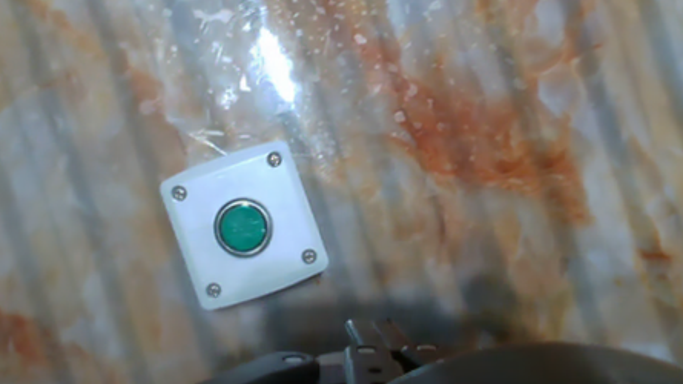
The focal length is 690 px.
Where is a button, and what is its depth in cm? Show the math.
Pixel: (243, 226)
Edges: (243, 198), (243, 255)
Span in pixels = 255 − 198 = 57 px
Real span ≈ 2.8 cm
Depth = focal length × real span / span in pixels = 690 × 2.8 / 57 = 33.9 cm
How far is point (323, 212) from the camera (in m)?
0.426
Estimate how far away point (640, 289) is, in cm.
42.4
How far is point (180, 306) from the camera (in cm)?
42.7
